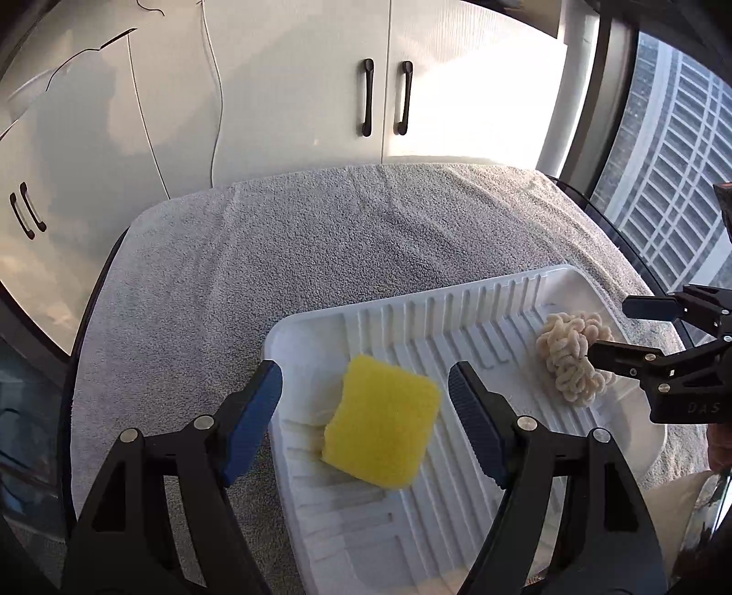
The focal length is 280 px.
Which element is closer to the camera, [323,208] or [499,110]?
[323,208]

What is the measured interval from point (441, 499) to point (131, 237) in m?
0.424

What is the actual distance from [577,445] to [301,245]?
0.826 ft

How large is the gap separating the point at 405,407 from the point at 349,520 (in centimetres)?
7.4

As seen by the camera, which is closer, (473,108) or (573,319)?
(573,319)

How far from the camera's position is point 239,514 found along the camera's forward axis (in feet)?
0.374

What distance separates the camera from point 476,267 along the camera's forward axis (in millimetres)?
245

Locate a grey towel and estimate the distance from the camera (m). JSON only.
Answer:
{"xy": [320, 247], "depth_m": 0.256}

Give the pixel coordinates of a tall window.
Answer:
(668, 183)

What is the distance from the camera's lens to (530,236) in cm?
28.4

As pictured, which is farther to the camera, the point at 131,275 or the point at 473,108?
the point at 473,108

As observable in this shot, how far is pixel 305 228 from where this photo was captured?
0.898 ft

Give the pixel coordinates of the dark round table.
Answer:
(66, 427)

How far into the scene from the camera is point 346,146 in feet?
1.363

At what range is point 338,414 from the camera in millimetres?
137

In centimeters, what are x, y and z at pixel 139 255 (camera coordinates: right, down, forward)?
(-25.9, -4.3, 25.0)

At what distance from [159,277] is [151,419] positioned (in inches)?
5.70

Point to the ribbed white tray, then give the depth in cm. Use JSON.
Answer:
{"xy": [458, 293], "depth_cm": 18.7}

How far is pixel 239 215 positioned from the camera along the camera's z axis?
0.291m

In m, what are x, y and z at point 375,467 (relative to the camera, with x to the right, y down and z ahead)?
(0.006, 0.087, 0.121)

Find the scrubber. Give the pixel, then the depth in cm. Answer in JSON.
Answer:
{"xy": [570, 362], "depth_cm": 15.2}

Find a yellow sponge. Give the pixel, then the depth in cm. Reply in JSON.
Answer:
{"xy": [382, 424], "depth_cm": 13.4}

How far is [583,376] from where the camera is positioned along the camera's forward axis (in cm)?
14.5
